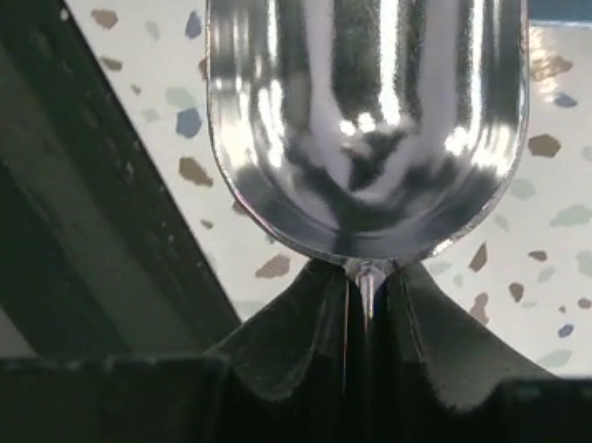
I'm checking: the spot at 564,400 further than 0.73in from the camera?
yes
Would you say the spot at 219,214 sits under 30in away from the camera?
yes
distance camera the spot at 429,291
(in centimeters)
10.7
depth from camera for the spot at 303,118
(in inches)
4.4
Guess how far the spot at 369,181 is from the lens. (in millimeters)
111
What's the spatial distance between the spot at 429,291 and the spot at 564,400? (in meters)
0.074
